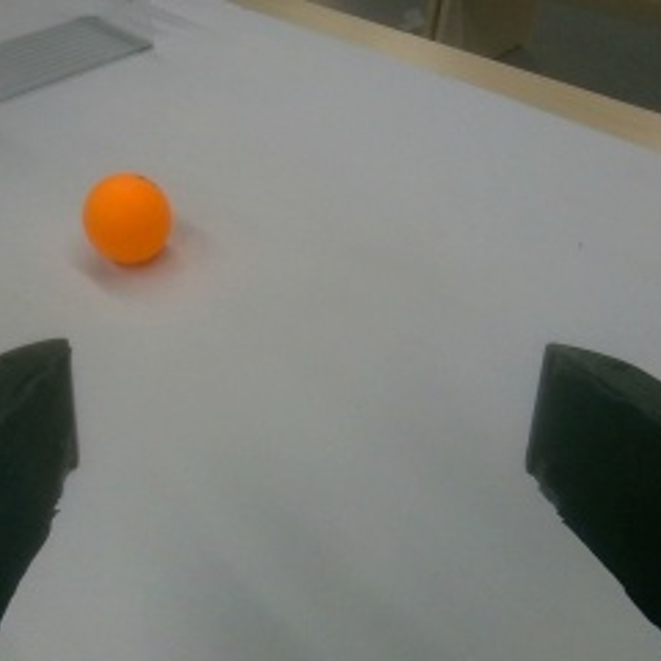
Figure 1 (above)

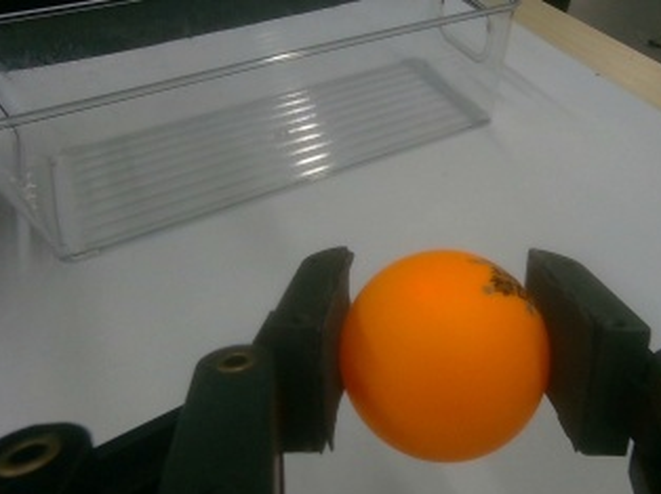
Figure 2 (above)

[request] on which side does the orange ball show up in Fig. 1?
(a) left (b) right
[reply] a
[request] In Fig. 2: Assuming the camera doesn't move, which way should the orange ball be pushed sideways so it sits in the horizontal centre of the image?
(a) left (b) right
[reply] a
